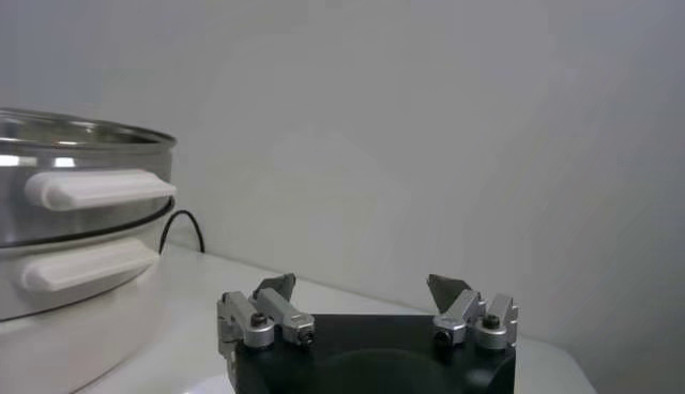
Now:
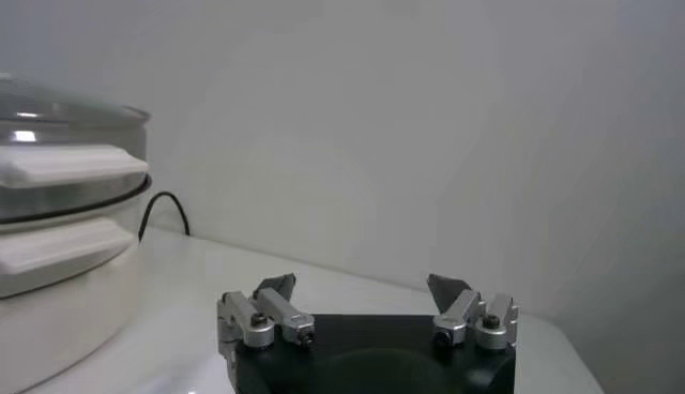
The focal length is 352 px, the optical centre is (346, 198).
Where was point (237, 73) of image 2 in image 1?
[256, 97]
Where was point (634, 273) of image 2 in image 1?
[649, 301]
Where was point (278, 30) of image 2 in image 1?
[297, 57]
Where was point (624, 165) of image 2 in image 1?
[636, 192]
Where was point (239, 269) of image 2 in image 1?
[252, 288]
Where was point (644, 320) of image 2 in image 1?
[662, 350]
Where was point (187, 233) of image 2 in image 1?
[202, 251]
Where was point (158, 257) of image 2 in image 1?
[175, 274]
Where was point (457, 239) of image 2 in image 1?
[469, 262]
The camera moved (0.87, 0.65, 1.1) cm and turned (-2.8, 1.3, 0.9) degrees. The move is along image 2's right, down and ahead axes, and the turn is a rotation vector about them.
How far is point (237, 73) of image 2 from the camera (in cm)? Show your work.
Match in image 1: (256, 97)
Lens distortion: small
Without the rotation = (256, 97) rotated by (2.8, -1.3, -0.9) degrees = (244, 79)
Disparity in x = 244 - 237 = 7 px, too small to triangulate
Depth by eye ~ 55.2 cm
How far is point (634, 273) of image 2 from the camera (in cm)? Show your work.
Match in image 1: (649, 301)
Lens distortion: small
Without the rotation = (649, 301) rotated by (2.8, -1.3, -0.9) degrees = (633, 276)
Disparity in y = 276 - 273 = 3 px, too small to triangulate
Depth by eye ~ 46.4 cm
